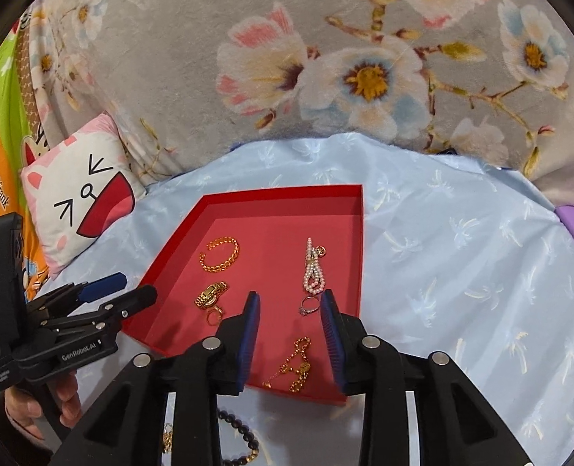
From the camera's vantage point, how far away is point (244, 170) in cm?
44.1

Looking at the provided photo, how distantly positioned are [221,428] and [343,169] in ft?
1.20

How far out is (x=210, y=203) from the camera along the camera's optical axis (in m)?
0.36

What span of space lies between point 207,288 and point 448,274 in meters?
0.28

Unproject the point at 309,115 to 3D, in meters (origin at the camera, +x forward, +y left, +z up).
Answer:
(0.375, -0.039, 0.205)

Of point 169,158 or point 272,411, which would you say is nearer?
point 272,411

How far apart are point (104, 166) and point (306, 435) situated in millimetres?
659

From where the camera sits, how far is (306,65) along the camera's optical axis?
29.5 cm

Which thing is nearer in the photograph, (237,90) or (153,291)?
(153,291)

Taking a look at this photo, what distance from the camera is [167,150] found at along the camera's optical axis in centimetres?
49.6

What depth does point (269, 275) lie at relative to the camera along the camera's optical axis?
269 mm

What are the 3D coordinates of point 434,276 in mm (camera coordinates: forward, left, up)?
(213, -158, -45)

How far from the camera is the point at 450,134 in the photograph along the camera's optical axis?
1.014 ft

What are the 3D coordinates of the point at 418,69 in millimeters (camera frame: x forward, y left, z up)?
(242, -191, 243)

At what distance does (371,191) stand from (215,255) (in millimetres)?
235

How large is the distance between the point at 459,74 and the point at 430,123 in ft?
0.36

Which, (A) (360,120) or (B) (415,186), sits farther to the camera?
(A) (360,120)

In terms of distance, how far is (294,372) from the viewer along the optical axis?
0.589 ft

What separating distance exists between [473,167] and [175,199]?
1.863ft

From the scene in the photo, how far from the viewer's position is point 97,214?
1.433ft

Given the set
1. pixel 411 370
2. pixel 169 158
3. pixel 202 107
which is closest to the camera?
pixel 411 370

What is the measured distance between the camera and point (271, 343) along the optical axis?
20.7 cm

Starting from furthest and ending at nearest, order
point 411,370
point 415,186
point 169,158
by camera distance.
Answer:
point 169,158, point 415,186, point 411,370
